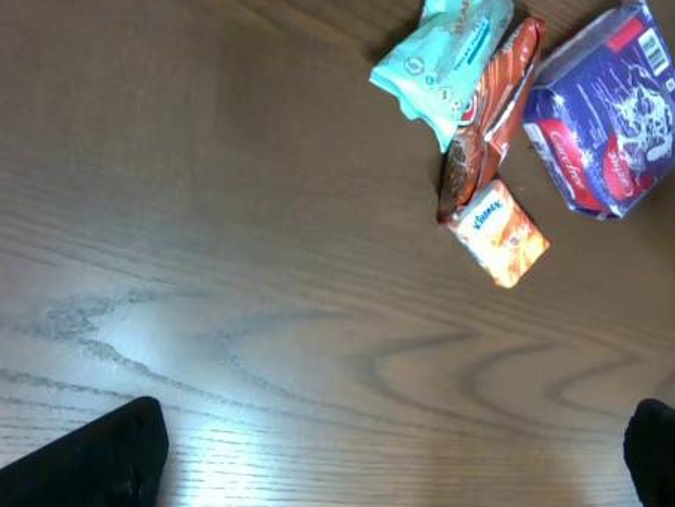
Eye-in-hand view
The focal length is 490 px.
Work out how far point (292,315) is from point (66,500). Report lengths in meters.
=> 0.290 m
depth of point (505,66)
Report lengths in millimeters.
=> 344 mm
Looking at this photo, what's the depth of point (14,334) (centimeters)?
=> 32.3 cm
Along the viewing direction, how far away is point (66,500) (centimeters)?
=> 7.4 cm
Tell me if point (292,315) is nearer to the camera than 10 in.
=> No
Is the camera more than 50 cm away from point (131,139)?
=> No
